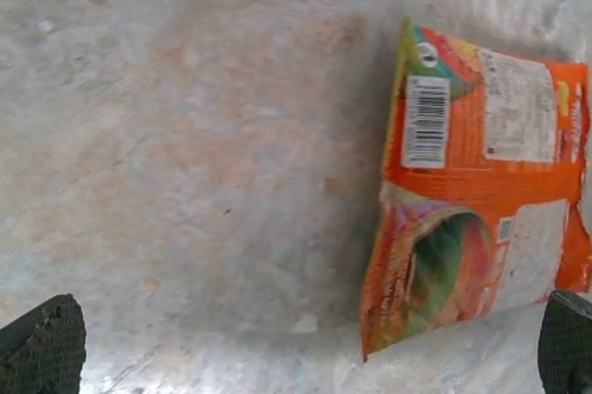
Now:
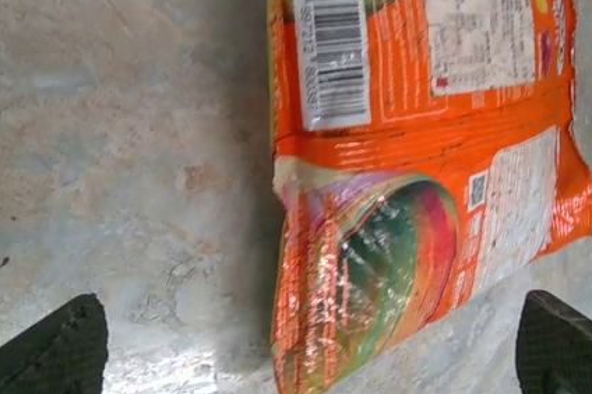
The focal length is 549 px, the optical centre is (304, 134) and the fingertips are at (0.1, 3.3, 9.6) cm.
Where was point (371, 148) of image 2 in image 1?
[440, 185]
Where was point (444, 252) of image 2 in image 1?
[477, 268]
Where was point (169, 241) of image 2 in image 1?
[308, 222]
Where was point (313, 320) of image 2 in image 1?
[388, 292]
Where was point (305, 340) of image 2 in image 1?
[380, 305]
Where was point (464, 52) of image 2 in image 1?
[507, 133]
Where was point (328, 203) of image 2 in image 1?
[409, 215]
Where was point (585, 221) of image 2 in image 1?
[583, 280]
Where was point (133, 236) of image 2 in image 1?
[290, 214]
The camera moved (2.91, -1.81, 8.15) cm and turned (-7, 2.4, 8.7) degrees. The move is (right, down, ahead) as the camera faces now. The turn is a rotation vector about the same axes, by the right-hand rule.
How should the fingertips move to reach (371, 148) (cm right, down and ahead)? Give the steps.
Match in image 1: (440, 185)
Lens distortion: small
With the camera's turn undone = (440, 185) rotated by (7, -2.4, -8.7) degrees = (417, 99)
Shift in y = 99 − 148 = -49 px
Pixels from centre = 99 − 134 = -35 px
Depth = (focal length × move down − pixels from centre × move ahead) ÷ shift = (549 × (-1.81) − (-35) × 8.15) ÷ (-49) = (-993.69 − (-285.25)) ÷ (-49) = -708.44 ÷ (-49) = 14.5 cm
Right of the camera = (x − centre x) × depth ÷ focal length = (371 − 304) × 14.5 ÷ 549 = 1.8 cm
Down from the camera = (y − centre y) × depth ÷ focal length = (148 − 134) × 14.5 ÷ 549 = 0.4 cm
Offset = (right, down, depth) − fingertips = (1.8, 0.4, 14.5) − (0.1, 3.3, 9.6) = (1.7, -2.9, 4.9) cm
Between the fingers? no
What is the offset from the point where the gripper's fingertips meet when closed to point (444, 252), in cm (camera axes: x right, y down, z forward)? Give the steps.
Match in image 1: (477, 268)
Lens distortion: small
With the camera's turn undone = (477, 268) rotated by (7, -2.4, -8.7) degrees = (462, 173)
Shift in y = 173 − 252 = -79 px
Pixels from centre = 173 − 134 = 39 px
Depth = (focal length × move down − pixels from centre × move ahead) ÷ shift = (549 × (-1.81) − 39 × 8.15) ÷ (-79) = (-993.69 − 317.85) ÷ (-79) = -1311.54 ÷ (-79) = 16.6 cm
Right of the camera = (x − centre x) × depth ÷ focal length = (444 − 304) × 16.6 ÷ 549 = 4.2 cm
Down from the camera = (y − centre y) × depth ÷ focal length = (252 − 134) × 16.6 ÷ 549 = 3.6 cm
Offset = (right, down, depth) − fingertips = (4.2, 3.6, 16.6) − (0.1, 3.3, 9.6) = (4.1, 0.3, 7.0) cm
Between the fingers? no
